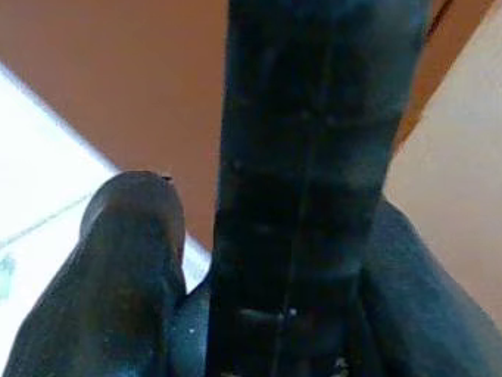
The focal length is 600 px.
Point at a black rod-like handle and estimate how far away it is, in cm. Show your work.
Pixel: (303, 231)
Edge pixels: (219, 163), (383, 182)
Apparent size = √((383 − 219)² + (182 − 163)²) = 165 px
Actual size ≈ 1.6 cm
Distance = focal length × actual size ÷ apparent size = 600 × 1.6 ÷ 165 = 5.8 cm
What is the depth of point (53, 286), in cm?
6.8
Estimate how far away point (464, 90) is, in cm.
58.5
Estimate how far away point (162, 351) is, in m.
0.063
